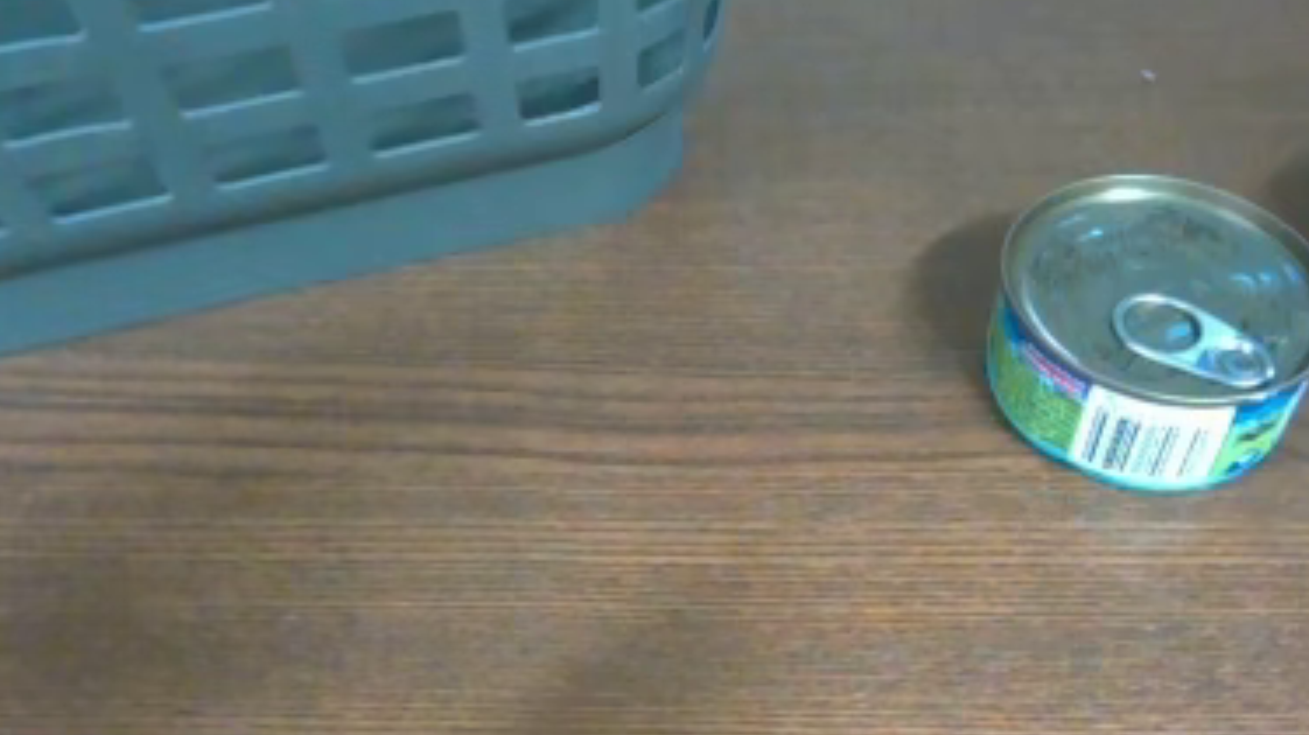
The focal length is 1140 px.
Operator: What's the depth of the can located at <1163, 334> in this frame? No need to be exact.
Robot: I'd say 25 centimetres.
Operator: How much is the width of the can located at <1163, 334>? No need to be exact.
Robot: 7 centimetres
